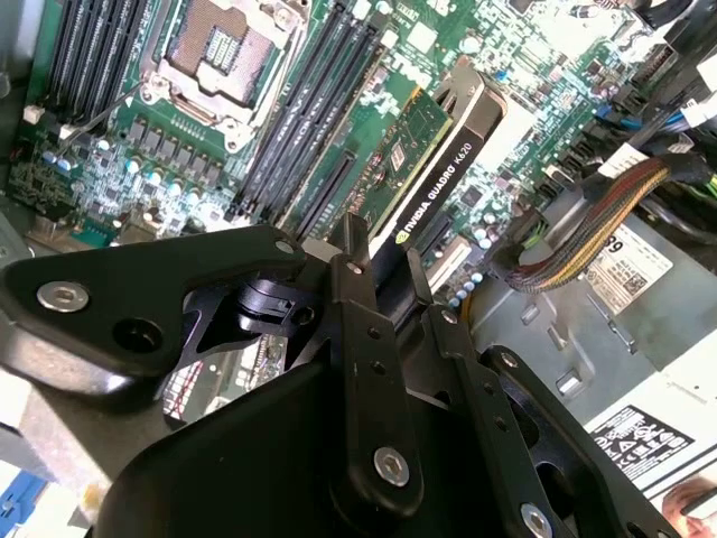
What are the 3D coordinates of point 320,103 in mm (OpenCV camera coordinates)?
(-22, -101, 271)

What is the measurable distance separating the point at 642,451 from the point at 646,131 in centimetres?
16.6

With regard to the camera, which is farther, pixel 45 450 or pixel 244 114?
pixel 244 114

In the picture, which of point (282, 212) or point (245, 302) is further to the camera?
point (282, 212)

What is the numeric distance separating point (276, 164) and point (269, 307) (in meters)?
0.202

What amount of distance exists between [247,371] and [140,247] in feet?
0.691

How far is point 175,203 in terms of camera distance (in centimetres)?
30.5

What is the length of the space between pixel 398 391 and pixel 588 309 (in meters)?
0.207

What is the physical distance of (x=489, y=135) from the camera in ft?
0.426

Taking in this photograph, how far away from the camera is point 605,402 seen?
21.3cm

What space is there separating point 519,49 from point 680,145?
11.1 centimetres

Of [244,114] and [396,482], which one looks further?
[244,114]

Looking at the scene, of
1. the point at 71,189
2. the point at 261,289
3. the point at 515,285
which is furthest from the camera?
the point at 71,189

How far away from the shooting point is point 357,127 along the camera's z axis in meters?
0.280

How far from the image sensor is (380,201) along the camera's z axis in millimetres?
144

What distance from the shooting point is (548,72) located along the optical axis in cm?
26.5

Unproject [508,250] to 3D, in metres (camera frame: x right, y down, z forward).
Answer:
(0.093, -0.011, 0.272)

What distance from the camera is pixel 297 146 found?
284 millimetres

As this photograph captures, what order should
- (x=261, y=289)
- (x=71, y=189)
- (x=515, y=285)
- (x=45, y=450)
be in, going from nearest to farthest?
(x=45, y=450), (x=261, y=289), (x=515, y=285), (x=71, y=189)

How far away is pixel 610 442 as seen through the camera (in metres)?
0.221

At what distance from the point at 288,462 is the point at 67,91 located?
29.3 cm

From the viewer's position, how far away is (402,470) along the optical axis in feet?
0.211

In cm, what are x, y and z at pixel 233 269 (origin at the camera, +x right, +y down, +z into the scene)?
(-2.6, 0.0, 9.2)
